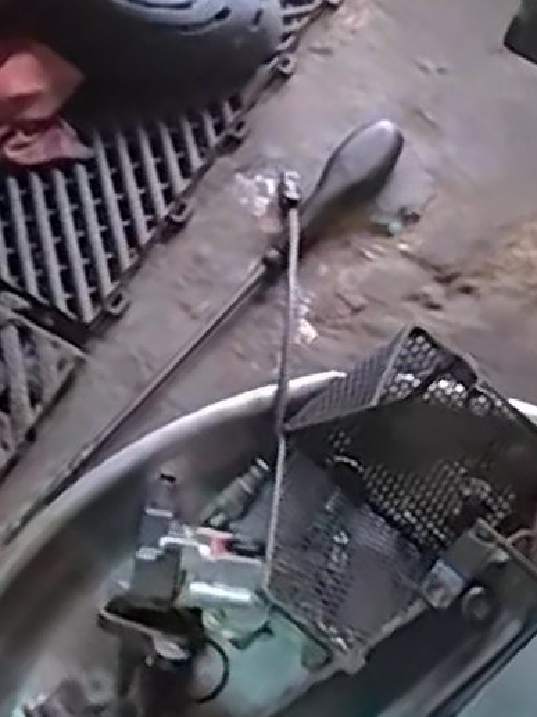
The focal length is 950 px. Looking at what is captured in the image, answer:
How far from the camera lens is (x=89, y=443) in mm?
556

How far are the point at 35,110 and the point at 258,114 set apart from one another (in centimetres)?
14.3

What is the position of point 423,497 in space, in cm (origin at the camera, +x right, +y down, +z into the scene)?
(8.5, 7.5, 51.6)

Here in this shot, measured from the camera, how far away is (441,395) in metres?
0.503

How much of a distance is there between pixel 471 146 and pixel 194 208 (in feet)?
0.626

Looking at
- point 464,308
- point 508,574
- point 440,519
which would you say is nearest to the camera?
point 508,574

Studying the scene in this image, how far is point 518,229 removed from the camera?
59.8 centimetres

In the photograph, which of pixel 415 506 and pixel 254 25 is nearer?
pixel 415 506

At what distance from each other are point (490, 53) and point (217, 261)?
0.814ft

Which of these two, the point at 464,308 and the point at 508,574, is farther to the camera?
the point at 464,308

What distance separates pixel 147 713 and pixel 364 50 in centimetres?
44.3

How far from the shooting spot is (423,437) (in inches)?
20.17

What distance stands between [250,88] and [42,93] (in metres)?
0.135

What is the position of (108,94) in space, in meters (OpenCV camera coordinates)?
(-0.102, -0.170, 0.608)

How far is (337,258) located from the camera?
1.958ft

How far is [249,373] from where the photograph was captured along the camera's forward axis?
0.572m

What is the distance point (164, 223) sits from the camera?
59.4 centimetres

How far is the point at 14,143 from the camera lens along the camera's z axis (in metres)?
0.596

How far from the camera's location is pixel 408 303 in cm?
58.3

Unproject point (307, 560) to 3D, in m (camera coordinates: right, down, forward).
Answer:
(0.021, 0.104, 0.497)

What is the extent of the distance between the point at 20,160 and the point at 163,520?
258 mm

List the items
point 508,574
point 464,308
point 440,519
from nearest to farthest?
point 508,574 < point 440,519 < point 464,308
